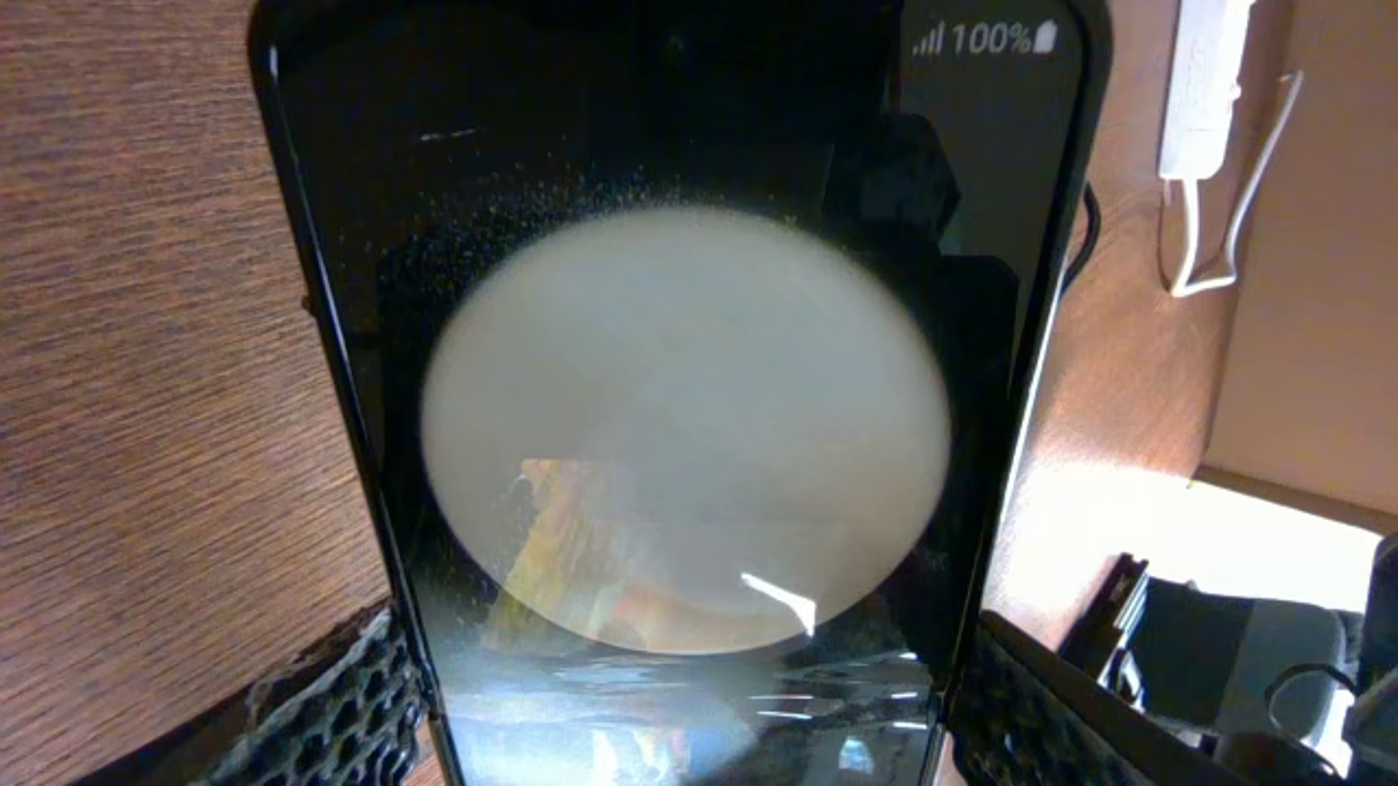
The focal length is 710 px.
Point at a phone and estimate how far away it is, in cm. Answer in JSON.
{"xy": [857, 132], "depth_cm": 6.4}
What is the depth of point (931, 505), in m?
0.080
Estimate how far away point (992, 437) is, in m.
0.077
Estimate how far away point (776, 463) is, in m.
0.078
